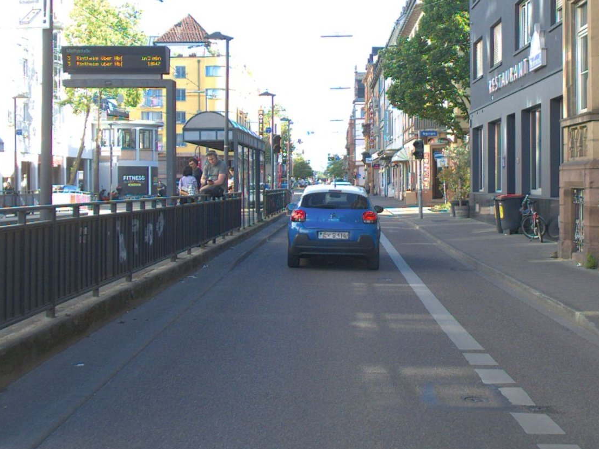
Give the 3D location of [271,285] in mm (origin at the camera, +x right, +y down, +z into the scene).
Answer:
(-406, 853, 13045)

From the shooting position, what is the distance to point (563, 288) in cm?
1217

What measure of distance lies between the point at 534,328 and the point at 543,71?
13813mm

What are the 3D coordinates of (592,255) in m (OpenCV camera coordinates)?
(5.10, 0.53, 15.04)

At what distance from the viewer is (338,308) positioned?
11011mm

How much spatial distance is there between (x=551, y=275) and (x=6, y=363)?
9.49 m

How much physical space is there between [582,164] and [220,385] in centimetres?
1049

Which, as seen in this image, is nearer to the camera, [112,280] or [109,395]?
[109,395]

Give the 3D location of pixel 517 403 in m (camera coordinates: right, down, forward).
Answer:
(1.64, 1.28, 6.58)

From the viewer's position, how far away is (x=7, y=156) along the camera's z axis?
183 feet

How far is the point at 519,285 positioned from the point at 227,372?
7.12 meters

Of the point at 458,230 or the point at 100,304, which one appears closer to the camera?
the point at 100,304

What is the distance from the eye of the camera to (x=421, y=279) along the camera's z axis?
14291mm

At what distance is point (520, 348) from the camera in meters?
8.54

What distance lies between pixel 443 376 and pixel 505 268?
7.99 m

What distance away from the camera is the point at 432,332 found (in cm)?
946

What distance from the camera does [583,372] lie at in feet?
24.9

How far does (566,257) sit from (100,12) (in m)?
46.4

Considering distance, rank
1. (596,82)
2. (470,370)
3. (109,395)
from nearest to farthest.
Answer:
(109,395), (470,370), (596,82)

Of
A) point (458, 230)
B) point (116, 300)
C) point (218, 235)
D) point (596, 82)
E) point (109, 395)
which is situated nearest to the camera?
point (109, 395)

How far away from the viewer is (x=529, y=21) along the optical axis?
24951mm

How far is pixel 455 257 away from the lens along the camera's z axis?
18.2 metres

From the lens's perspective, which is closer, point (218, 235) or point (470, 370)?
point (470, 370)
